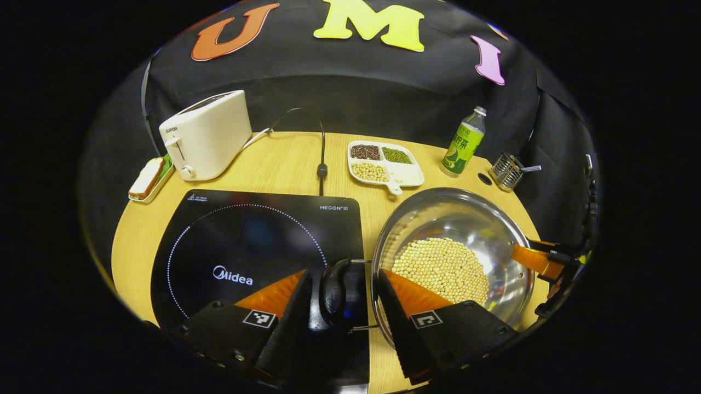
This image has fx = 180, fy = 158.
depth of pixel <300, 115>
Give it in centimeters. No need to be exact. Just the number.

47

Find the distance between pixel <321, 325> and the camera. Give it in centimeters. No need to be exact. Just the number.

11

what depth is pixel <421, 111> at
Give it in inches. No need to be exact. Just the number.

20

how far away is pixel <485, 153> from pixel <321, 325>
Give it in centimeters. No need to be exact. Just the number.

76

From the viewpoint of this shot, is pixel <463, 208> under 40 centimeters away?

yes

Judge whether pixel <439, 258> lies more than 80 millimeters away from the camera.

yes

